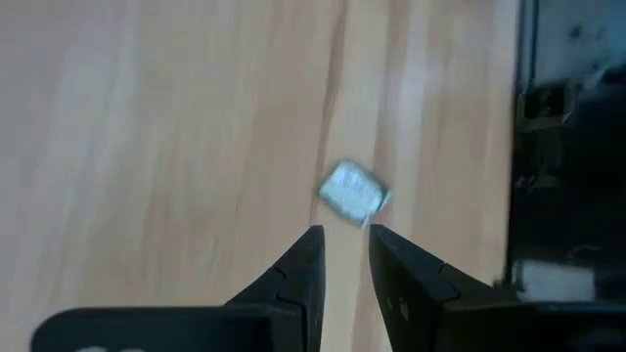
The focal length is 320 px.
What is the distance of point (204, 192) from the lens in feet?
0.559

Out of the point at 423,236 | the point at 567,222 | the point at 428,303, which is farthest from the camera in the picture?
the point at 567,222

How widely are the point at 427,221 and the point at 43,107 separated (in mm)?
251

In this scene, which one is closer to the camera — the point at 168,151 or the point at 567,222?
the point at 168,151

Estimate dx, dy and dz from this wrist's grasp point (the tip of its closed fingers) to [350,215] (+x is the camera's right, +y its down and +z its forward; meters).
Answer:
(0.014, 0.005, 0.105)

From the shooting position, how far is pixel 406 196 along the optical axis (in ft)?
0.808

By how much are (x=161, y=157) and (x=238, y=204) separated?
0.153ft

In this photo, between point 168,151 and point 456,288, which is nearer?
point 456,288

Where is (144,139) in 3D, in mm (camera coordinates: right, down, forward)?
(-86, -20, 157)

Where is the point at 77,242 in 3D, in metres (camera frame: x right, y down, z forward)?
(-0.107, 0.029, 0.141)

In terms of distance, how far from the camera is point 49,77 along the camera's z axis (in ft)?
0.457

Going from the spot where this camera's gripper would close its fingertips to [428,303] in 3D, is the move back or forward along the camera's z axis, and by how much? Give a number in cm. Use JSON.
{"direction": "back", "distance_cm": 4.8}

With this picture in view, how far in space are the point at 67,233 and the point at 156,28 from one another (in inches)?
4.28

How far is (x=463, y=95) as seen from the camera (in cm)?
29.3

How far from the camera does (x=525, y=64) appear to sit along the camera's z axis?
34.9 centimetres

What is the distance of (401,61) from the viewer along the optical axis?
255mm

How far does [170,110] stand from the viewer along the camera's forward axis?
0.539ft

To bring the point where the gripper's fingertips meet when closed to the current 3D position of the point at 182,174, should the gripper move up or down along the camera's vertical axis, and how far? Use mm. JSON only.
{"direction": "up", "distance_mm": 22}

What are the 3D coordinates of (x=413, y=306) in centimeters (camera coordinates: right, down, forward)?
(2.2, 2.8, 7.0)

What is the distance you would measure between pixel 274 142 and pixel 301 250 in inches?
4.67

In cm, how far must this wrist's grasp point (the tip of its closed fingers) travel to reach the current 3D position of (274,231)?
8.8

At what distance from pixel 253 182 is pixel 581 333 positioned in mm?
164

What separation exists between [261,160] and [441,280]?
13.9cm

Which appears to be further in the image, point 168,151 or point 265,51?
point 265,51

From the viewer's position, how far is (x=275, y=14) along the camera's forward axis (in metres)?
0.199

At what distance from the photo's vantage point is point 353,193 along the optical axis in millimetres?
214

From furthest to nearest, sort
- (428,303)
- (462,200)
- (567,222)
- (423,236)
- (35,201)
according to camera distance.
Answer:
(567,222), (462,200), (423,236), (35,201), (428,303)
